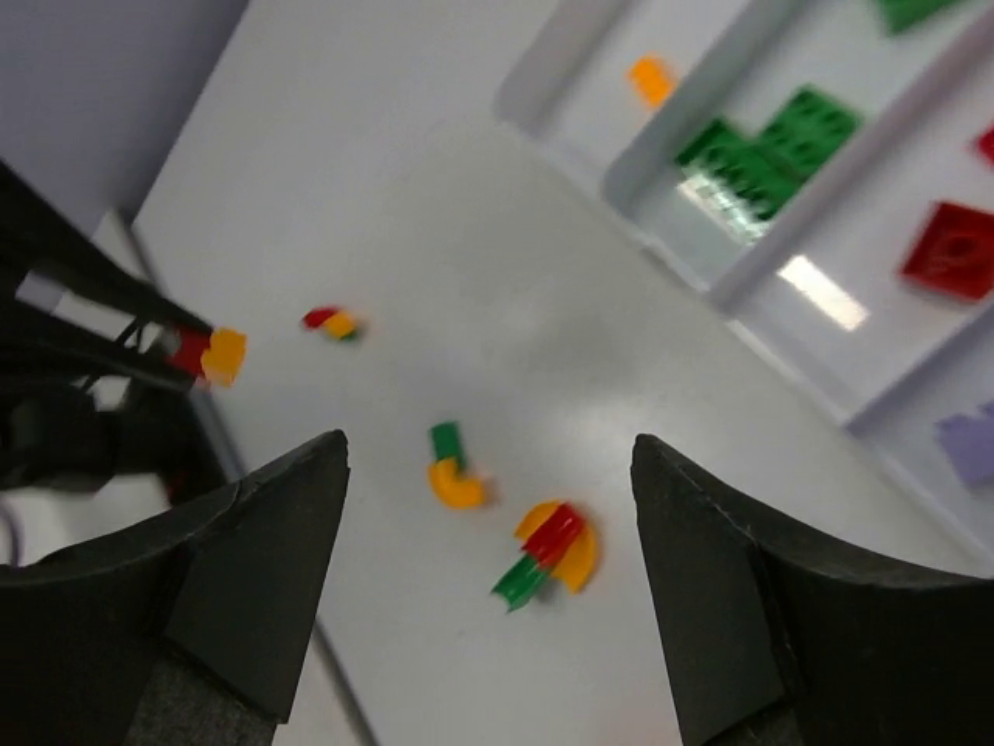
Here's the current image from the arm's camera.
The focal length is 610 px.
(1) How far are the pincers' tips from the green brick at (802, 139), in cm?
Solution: 22.0 centimetres from the fingertips.
